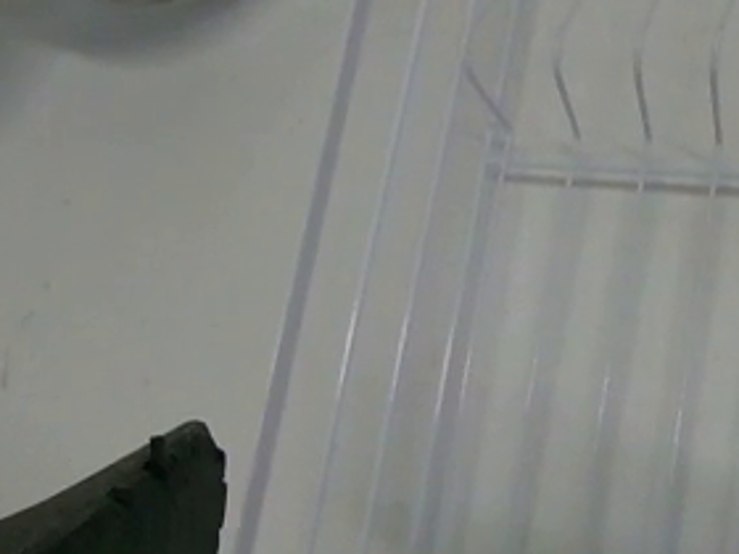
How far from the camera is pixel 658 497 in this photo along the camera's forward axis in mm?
388

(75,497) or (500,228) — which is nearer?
(75,497)

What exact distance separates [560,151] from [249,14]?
198 millimetres

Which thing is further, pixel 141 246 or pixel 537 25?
pixel 141 246

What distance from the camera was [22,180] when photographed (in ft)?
2.014

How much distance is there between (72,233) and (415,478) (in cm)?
24.8

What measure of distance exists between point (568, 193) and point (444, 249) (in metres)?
0.062

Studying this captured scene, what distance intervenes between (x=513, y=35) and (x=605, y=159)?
7.9 cm

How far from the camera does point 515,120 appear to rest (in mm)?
459

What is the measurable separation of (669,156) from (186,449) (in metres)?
0.322

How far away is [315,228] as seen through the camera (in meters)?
0.492

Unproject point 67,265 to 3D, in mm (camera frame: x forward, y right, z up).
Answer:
(581, -156, 6)

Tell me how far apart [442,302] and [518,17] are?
0.135 metres

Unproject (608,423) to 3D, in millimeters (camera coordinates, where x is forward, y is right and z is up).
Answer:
(405, 95, -58)

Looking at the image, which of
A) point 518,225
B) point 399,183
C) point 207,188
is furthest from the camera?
point 207,188

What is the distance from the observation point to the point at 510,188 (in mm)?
453

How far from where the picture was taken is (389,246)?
0.478 meters

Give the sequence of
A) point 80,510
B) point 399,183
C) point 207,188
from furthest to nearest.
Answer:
1. point 207,188
2. point 399,183
3. point 80,510

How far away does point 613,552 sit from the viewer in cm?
39.2

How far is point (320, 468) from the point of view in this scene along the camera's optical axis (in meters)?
0.470

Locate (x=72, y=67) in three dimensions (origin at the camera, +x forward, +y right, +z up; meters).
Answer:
(0.613, -0.162, 0.117)

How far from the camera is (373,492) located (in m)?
0.448
